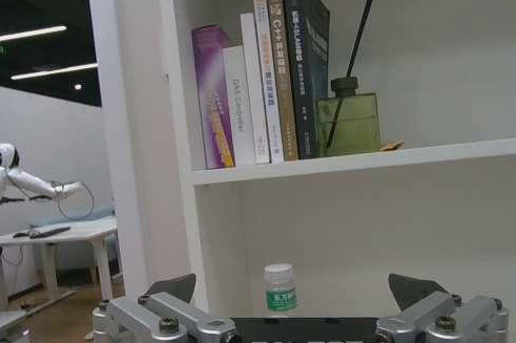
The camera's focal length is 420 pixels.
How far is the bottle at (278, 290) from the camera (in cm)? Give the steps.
Real span ≈ 3.8 cm
Opposite edges: (266, 291), (294, 289)
Span in the image = √((294 - 266)² + (291 - 289)²) = 28 px
Depth = focal length · real span / span in the image = 420 · 3.8 / 28 = 57.0 cm
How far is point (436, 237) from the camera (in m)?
0.73
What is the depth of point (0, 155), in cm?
274.7
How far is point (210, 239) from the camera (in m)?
0.59
